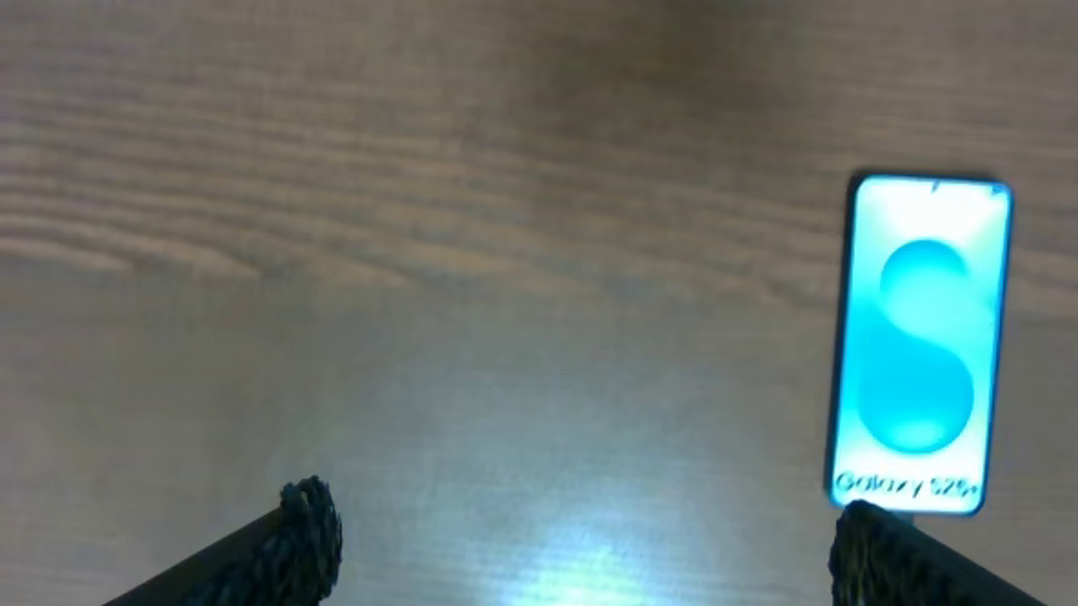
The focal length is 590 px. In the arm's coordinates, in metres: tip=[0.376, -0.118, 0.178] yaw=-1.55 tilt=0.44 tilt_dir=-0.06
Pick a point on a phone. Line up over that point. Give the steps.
Phone: at (928, 233)
Where the gripper would land: (568, 391)
Gap right in the picture ~ 0.167 m
Gap up in the picture ~ 0.075 m
Picture right, in the arm's axes = (cos(yaw), sin(yaw)) = (cos(-1.55), sin(-1.55)) = (0.021, -1.000)
Picture up, in the arm's axes = (-sin(yaw), cos(yaw)) = (1.000, 0.021)
Move = gap right * picture right + gap up * picture up = 0.167 * (0.021, -1.000) + 0.075 * (1.000, 0.021) = (0.079, -0.165) m
New position = tip + move = (0.376, -0.118) + (0.079, -0.165) = (0.455, -0.283) m
Length of the move = sqrt(0.079**2 + (-0.165)**2) = 0.183 m
Lined up to begin with (within 0.02 m)? 0.183 >= 0.02, so no
